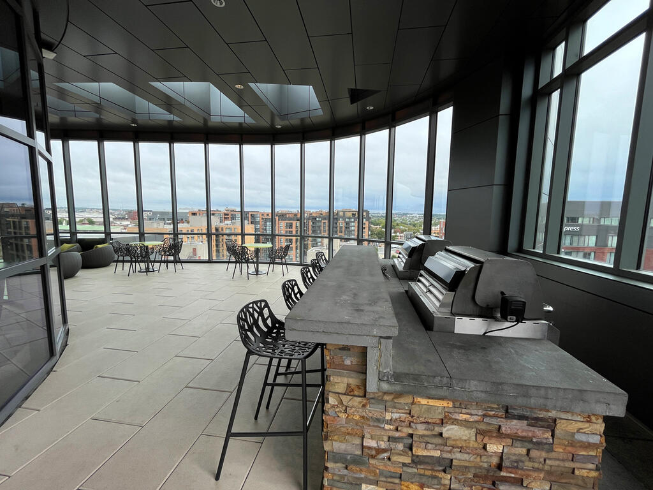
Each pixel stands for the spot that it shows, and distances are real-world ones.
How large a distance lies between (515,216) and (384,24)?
2538mm

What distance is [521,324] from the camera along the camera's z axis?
64.9 inches

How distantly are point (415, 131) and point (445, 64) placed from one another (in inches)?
66.7

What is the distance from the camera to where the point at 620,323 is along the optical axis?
206cm

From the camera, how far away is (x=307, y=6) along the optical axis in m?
2.69

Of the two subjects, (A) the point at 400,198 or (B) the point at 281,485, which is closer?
(B) the point at 281,485

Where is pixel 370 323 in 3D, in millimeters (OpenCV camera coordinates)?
(182, 324, 1214)

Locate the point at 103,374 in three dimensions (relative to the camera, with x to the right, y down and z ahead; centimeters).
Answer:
(-200, 116, 264)

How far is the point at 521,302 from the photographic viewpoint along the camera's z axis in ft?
5.08

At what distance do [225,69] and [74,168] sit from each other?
21.5 feet

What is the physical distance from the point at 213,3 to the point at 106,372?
348 cm

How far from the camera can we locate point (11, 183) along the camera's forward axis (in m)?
2.22

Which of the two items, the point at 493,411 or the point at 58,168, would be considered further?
the point at 58,168

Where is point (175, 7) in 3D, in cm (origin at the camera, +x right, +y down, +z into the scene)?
(-141, -222, 275)

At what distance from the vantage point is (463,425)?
50.4 inches

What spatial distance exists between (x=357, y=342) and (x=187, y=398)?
1.81 metres

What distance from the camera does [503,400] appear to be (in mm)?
1207

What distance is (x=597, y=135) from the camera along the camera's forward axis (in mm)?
2523

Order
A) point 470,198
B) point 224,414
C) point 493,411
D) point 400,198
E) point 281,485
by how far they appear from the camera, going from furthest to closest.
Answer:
1. point 400,198
2. point 470,198
3. point 224,414
4. point 281,485
5. point 493,411

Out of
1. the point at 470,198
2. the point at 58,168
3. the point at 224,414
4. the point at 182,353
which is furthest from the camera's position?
the point at 58,168

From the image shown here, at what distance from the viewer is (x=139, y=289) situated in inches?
218

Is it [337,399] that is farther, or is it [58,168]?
[58,168]

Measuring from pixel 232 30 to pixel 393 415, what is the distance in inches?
147
